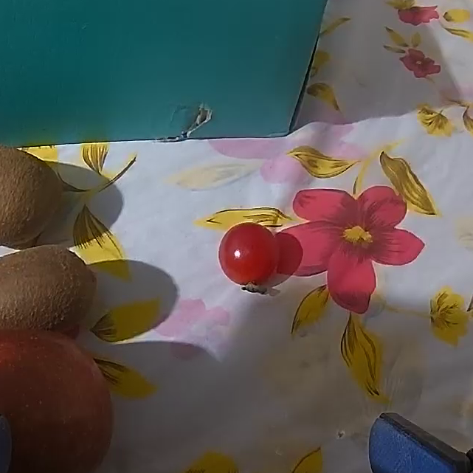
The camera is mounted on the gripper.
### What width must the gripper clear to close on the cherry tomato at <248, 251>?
About 2.6 centimetres, judging by the image.

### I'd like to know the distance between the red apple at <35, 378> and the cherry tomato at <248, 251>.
Just about 10.9 centimetres.

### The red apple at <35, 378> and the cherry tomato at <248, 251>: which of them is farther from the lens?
It's the cherry tomato.

